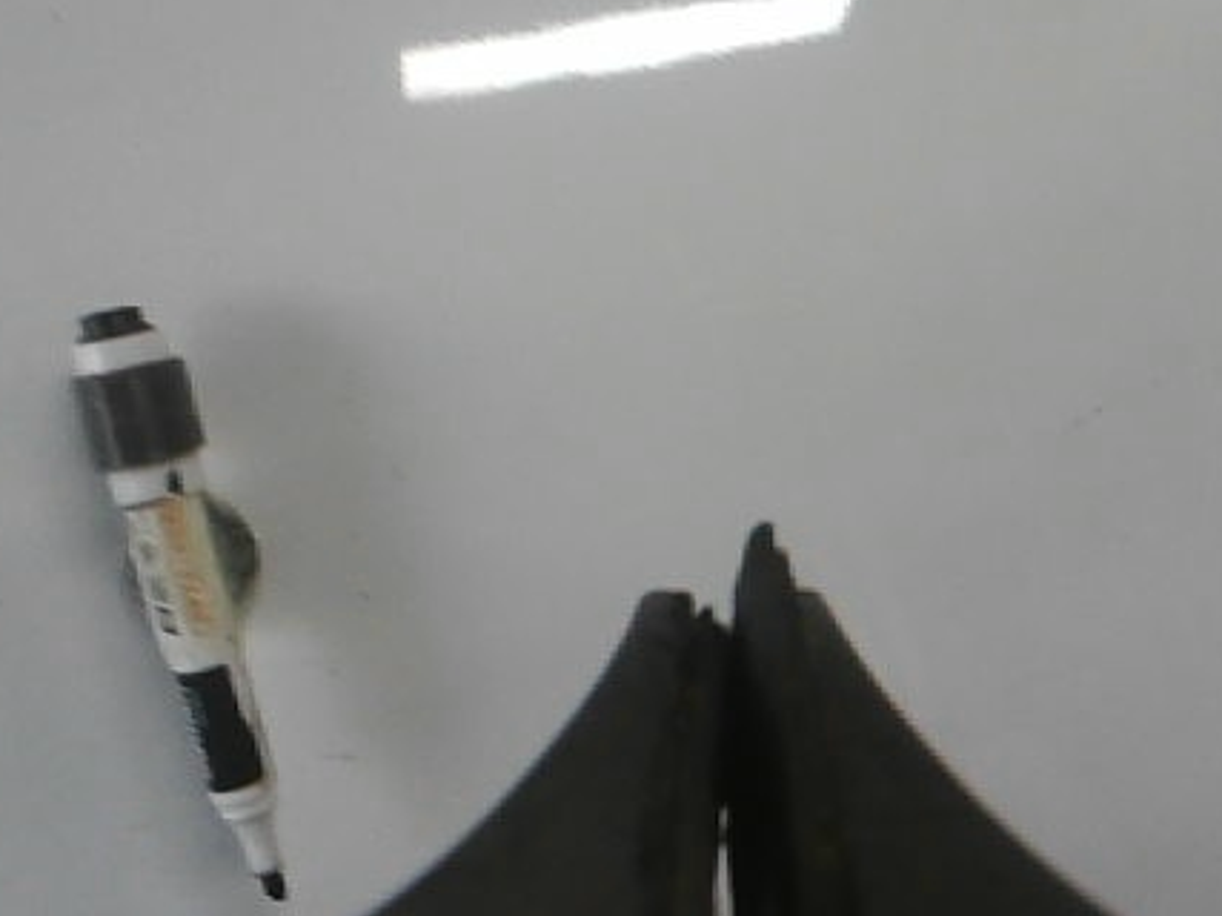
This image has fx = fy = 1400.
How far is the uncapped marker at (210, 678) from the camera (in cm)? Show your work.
Actual span ~ 14.1 cm
Edges: (112, 307), (268, 893)
Span in pixels = sqrt((268 - 112)**2 + (893 - 307)**2) = 606 px
Distance = focal length * actual span / span in pixels = 1400 * 14.1 / 606 = 32.6 cm
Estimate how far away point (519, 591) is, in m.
0.364
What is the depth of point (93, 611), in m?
0.335
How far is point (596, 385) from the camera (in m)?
0.364
